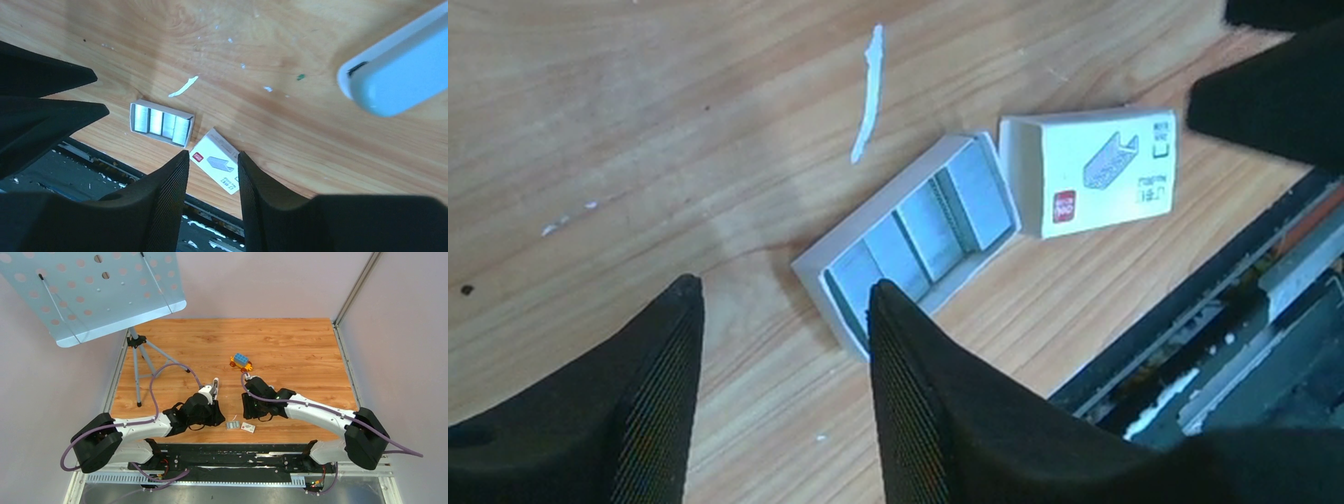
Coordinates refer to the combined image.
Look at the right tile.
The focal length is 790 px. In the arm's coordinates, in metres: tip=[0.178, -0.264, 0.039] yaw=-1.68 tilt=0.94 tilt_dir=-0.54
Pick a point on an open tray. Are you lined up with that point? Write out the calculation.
Open tray: at (818, 279)
Spot straight below the gripper: (711, 270)
Gap right in the picture ≈ 0.022 m
Gap up in the picture ≈ -0.003 m
Picture right, in the arm's axes = (cos(yaw), sin(yaw)) = (cos(-1.68), sin(-1.68)) = (-0.109, -0.994)
Picture up, in the arm's axes = (-sin(yaw), cos(yaw)) = (0.994, -0.109)
Move = gap right · picture right + gap up · picture up = 0.022 · (-0.109, -0.994) + (-0.003) · (0.994, -0.109) = (-0.005, -0.022) m
Goal = tip + move = (0.178, -0.264) + (-0.005, -0.022) = (0.173, -0.286) m
Distance to move = √((-0.005)² + (-0.022)²) = 0.023 m
Lined up (within 0.02 m)? 0.023 ≥ 0.02, so no
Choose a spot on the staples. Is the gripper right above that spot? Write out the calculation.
Staples: at (917, 239)
Spot straight below the gripper: (711, 270)
Gap right in the picture ≈ 0.052 m
Gap up in the picture ≈ 0.006 m
Picture right, in the arm's axes = (cos(yaw), sin(yaw)) = (cos(-1.68), sin(-1.68)) = (-0.109, -0.994)
Picture up, in the arm's axes = (-sin(yaw), cos(yaw)) = (0.994, -0.109)
Move = gap right · picture right + gap up · picture up = 0.052 · (-0.109, -0.994) + 0.006 · (0.994, -0.109) = (0.000, -0.052) m
Goal = tip + move = (0.178, -0.264) + (0.000, -0.052) = (0.178, -0.316) m
Distance to move = √(0.000² + (-0.052)²) = 0.052 m
Lined up (within 0.02 m)? 0.052 ≥ 0.02, so no
